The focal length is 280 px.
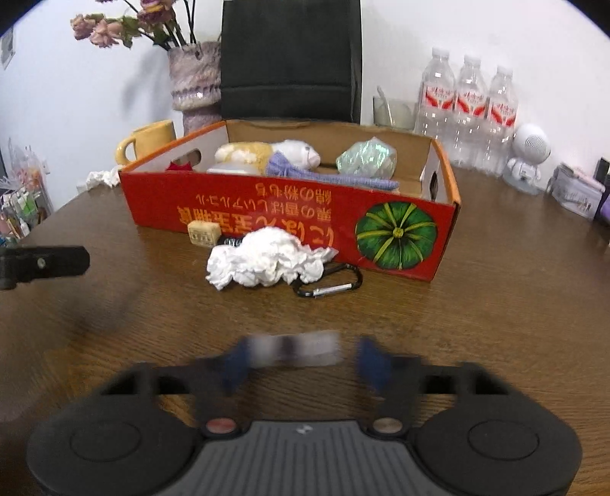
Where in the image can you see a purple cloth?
(324, 176)

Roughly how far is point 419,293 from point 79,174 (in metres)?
1.366

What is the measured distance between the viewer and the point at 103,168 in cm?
83.2

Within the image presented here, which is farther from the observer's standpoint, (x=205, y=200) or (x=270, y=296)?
(x=205, y=200)

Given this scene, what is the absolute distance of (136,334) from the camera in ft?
0.583

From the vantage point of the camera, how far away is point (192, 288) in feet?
0.701

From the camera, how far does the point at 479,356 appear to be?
0.161 meters

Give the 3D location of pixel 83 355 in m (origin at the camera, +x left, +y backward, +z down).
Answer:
(0.167, -0.158, 0.061)

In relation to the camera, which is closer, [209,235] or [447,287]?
[447,287]

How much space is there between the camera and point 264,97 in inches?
17.21

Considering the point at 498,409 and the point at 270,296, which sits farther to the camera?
the point at 270,296

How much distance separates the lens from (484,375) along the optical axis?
0.073 metres

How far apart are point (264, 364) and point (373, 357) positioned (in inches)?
3.03

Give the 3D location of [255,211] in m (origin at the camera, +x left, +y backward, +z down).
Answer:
(0.042, -0.224, -0.050)

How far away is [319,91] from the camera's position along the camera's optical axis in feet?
1.321

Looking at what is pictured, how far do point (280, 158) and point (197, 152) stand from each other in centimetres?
16.6

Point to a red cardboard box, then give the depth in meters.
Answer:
(266,208), 0.218 meters

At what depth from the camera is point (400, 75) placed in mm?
430

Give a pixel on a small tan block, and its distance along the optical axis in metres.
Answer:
(203, 234), 0.244 metres

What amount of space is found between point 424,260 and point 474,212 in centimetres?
18.8

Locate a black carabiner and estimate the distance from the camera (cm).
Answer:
(329, 284), 21.4 cm
